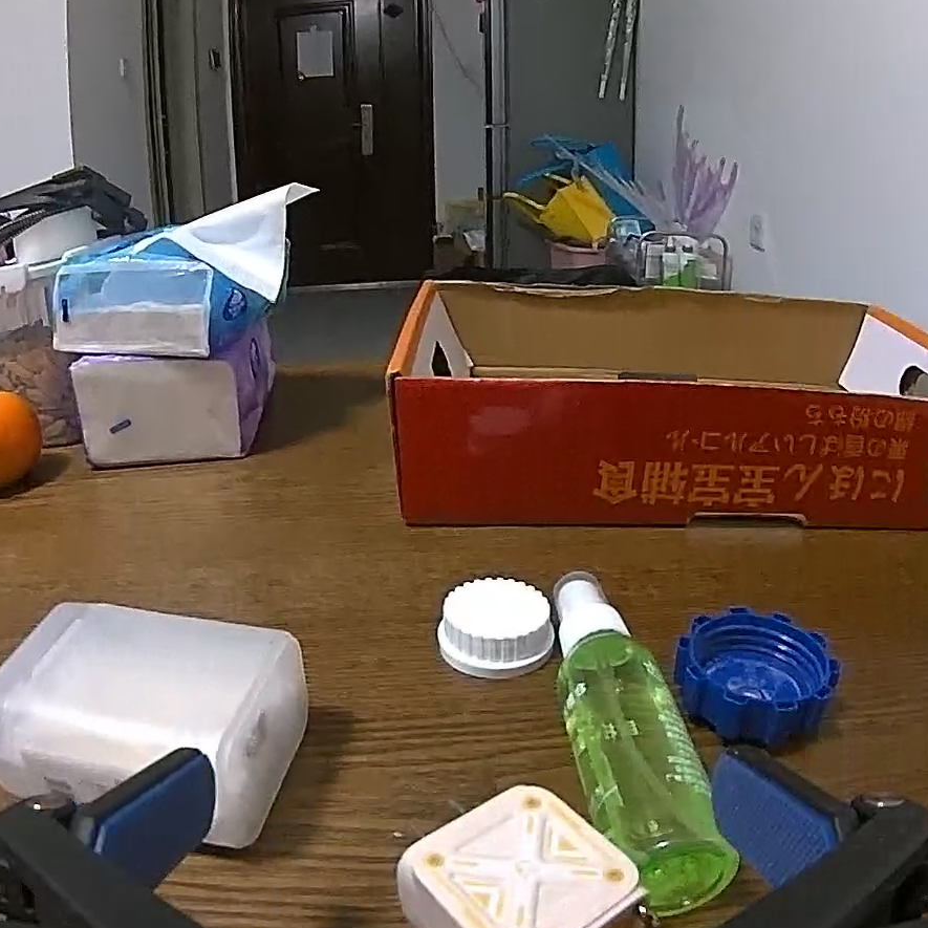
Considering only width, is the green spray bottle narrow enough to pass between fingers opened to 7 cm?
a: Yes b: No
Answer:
a: Yes
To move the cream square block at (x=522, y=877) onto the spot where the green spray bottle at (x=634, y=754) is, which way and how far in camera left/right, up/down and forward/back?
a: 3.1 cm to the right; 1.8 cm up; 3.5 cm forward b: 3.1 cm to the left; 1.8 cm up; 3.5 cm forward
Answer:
a: 3.1 cm to the right; 1.8 cm up; 3.5 cm forward
